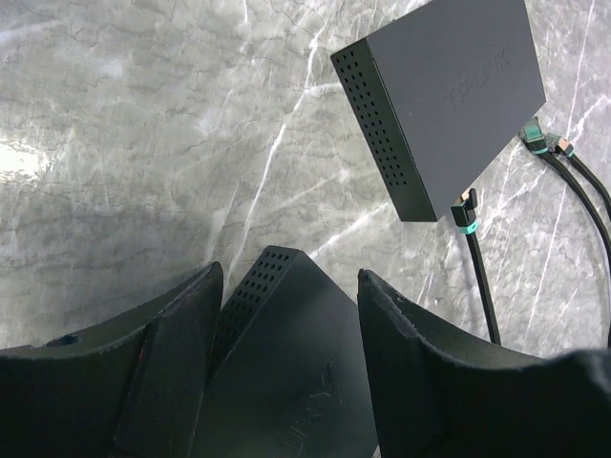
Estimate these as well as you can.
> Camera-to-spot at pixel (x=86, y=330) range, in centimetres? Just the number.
8.4
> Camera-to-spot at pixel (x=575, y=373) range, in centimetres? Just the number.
3.6
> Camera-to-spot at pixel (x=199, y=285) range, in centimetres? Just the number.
12.1
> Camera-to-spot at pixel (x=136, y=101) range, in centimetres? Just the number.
13.3
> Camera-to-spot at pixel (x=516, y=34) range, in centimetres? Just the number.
24.3
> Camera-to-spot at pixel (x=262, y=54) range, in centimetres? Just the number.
16.2
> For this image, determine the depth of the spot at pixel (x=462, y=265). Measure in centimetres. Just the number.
25.9
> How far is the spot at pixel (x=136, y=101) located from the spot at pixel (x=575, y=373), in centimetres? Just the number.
14.4
